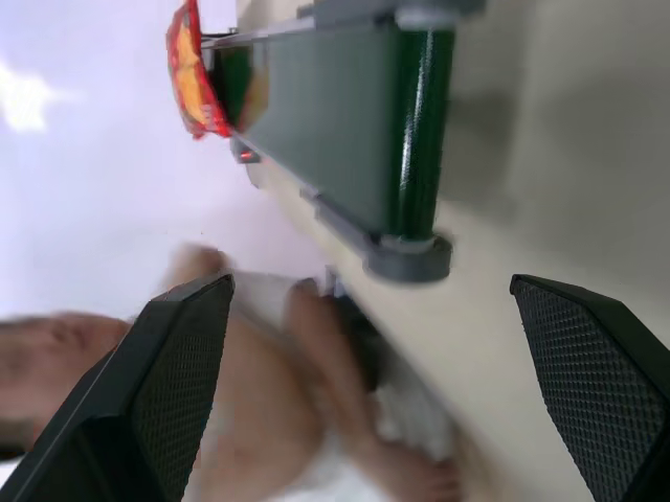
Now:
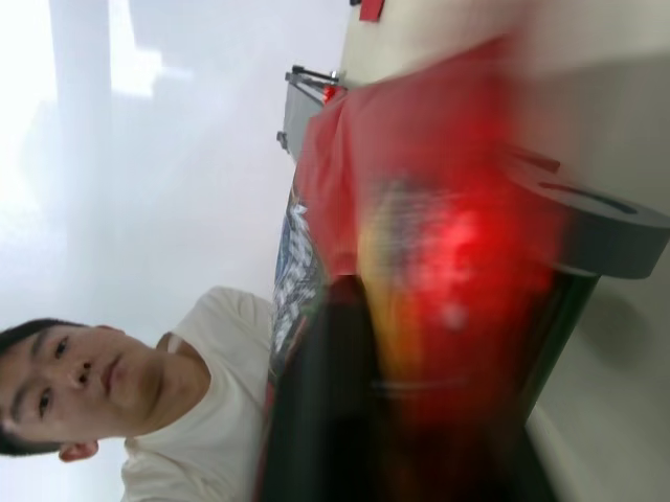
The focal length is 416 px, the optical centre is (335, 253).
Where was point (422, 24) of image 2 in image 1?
out of view
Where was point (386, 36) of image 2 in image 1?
out of view
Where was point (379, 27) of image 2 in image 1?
out of view
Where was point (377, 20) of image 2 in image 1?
out of view
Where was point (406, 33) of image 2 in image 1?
out of view
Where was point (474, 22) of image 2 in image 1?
out of view
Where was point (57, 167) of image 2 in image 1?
out of view
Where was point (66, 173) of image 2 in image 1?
out of view
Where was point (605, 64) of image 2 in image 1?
out of view
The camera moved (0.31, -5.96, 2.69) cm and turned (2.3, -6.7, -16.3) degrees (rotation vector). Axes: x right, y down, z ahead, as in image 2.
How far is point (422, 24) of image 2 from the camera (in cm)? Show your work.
In image 1: out of view, so can't triangulate
Depth by eye ≈ 36.3 cm
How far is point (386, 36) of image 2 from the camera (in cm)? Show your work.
In image 1: out of view, so can't triangulate
Depth by eye ≈ 45.6 cm
